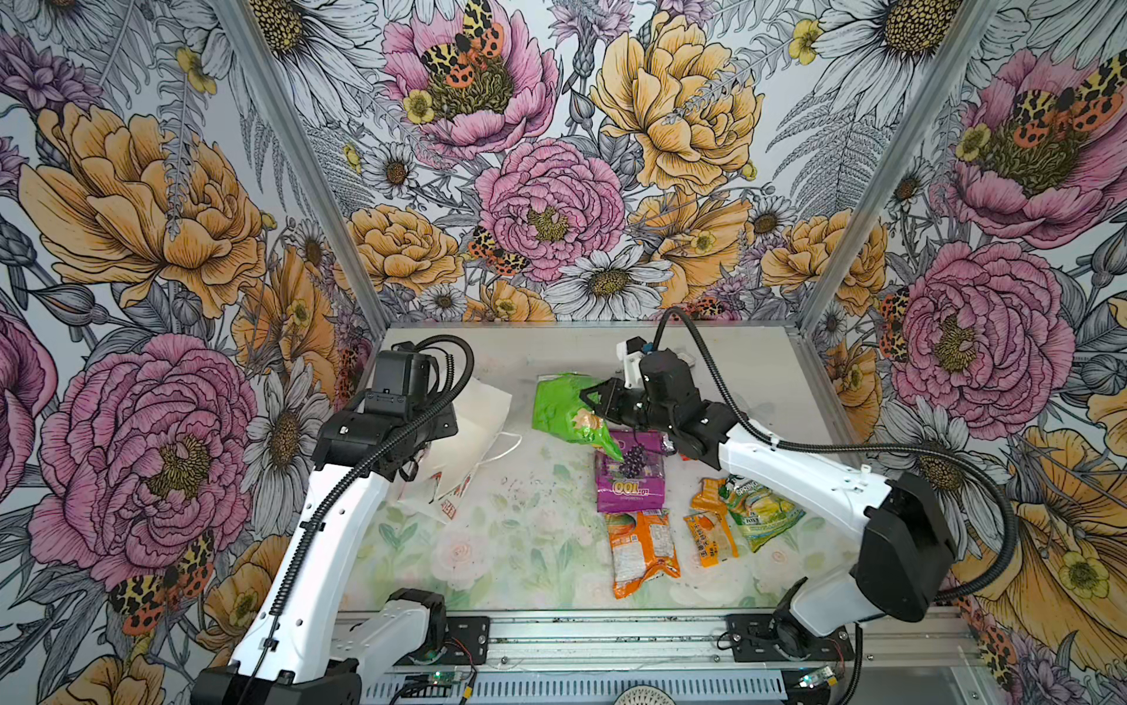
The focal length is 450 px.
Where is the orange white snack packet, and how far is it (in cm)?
(643, 547), 81.7 cm
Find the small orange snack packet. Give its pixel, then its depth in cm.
(710, 530), 86.3 cm
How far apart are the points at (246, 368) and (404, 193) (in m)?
0.47
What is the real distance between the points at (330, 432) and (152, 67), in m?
0.57
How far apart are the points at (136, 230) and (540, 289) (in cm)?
77.2
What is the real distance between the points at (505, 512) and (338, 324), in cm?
59.3
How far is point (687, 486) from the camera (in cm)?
93.7
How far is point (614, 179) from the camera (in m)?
0.96
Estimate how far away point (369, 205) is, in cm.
98.9
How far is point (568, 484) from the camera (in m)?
0.94
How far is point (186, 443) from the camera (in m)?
0.64
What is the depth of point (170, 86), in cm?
61.2
